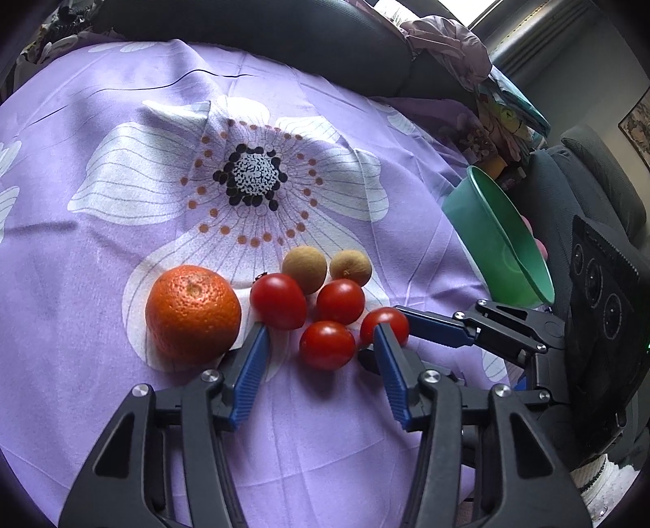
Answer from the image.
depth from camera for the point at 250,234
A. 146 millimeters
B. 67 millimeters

A. 146 millimeters

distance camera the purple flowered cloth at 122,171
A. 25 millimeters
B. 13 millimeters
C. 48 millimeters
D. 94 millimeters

D. 94 millimeters

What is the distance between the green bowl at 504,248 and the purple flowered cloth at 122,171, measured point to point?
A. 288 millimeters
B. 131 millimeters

A. 288 millimeters

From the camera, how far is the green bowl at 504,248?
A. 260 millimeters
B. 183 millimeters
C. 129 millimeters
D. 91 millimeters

B. 183 millimeters

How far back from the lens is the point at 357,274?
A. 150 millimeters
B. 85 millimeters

A. 150 millimeters

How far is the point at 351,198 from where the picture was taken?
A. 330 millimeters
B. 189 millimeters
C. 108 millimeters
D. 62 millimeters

B. 189 millimeters

